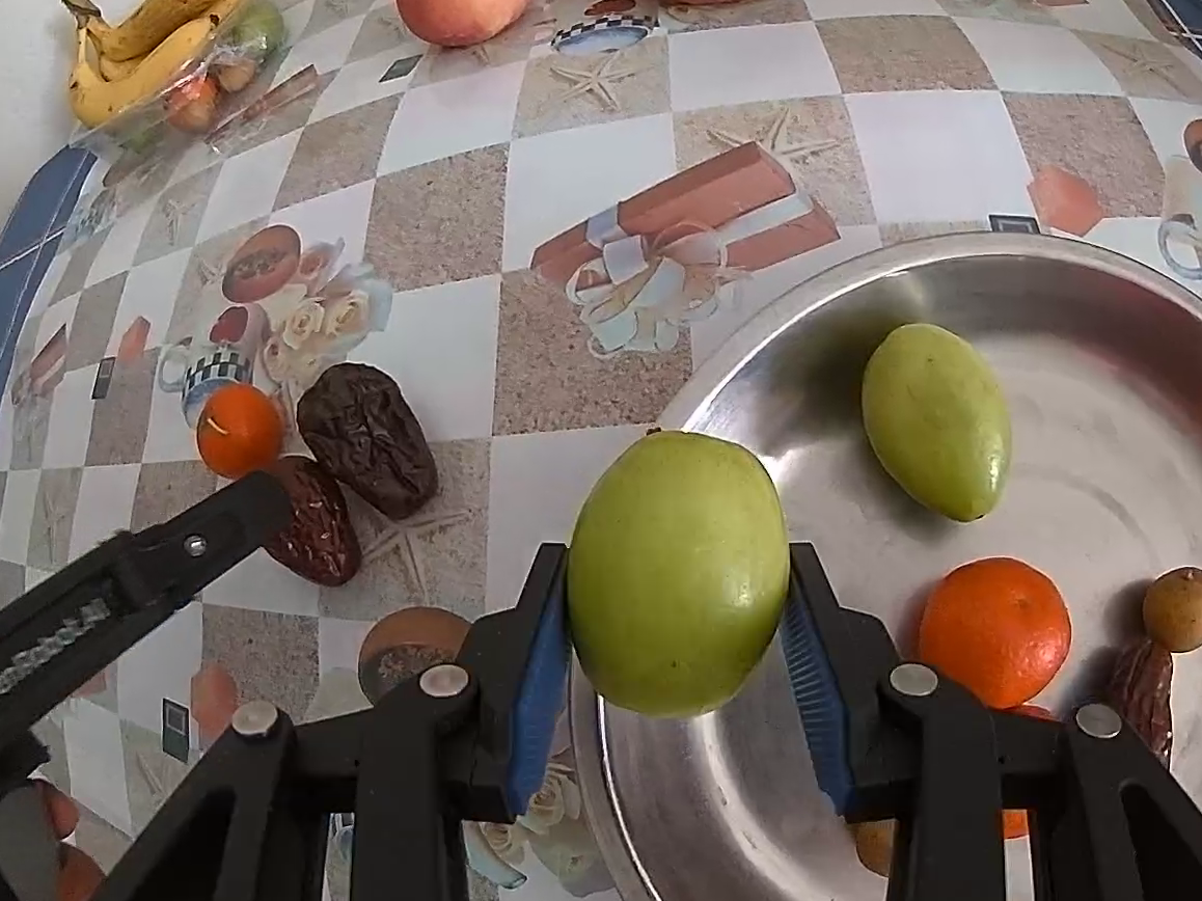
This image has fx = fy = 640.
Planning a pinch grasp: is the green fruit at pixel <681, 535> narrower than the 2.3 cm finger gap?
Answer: No
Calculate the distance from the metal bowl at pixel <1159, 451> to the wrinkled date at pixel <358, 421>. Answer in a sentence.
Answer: The straight-line distance between the metal bowl at pixel <1159, 451> and the wrinkled date at pixel <358, 421> is 25.5 cm.
